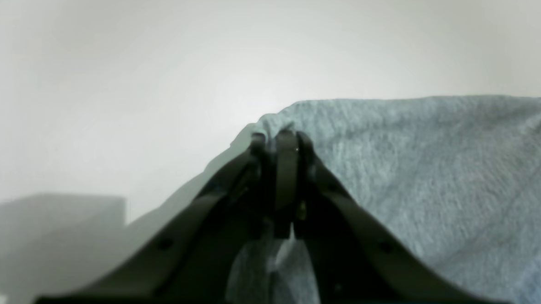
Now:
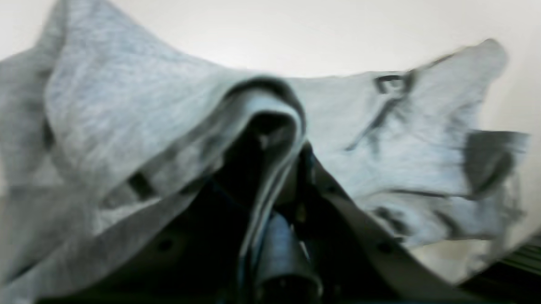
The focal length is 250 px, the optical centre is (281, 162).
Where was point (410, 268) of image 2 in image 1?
on the gripper
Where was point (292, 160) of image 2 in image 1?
moved
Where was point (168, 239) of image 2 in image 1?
on the gripper
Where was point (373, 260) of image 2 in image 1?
on the gripper
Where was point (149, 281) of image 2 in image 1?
on the gripper
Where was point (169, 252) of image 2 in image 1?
on the gripper
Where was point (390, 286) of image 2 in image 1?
on the gripper
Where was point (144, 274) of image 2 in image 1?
on the gripper
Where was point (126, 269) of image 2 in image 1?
on the gripper
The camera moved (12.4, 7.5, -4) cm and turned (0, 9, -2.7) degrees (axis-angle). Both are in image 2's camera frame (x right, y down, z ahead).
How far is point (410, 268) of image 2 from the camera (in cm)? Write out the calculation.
Same point in image 1: it moves with the camera, so can't triangulate
Estimated depth ≈ 5.7 cm
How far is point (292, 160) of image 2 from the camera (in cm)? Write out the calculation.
Same point in image 1: it moved, so can't triangulate
Estimated depth ≈ 9.9 cm
